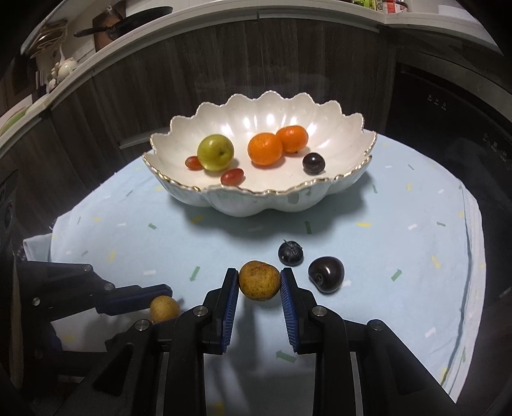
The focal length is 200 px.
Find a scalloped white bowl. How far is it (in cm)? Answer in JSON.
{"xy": [288, 205], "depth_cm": 15.4}
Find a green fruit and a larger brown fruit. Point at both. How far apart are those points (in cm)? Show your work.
Green fruit: pixel (215, 151), depth ≈ 22.1 cm
Larger brown fruit: pixel (259, 280), depth ≈ 10.6 cm
Gap in the image plane ≈ 12.7 cm
Depth gap = 22.1 − 10.6 = 11.5 cm
Distance = √(gap in the image plane² + depth gap²) = √(12.7² + 11.5²) = 17.1 cm
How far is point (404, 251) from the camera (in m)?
0.15
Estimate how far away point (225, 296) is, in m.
0.09
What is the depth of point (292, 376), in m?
0.10
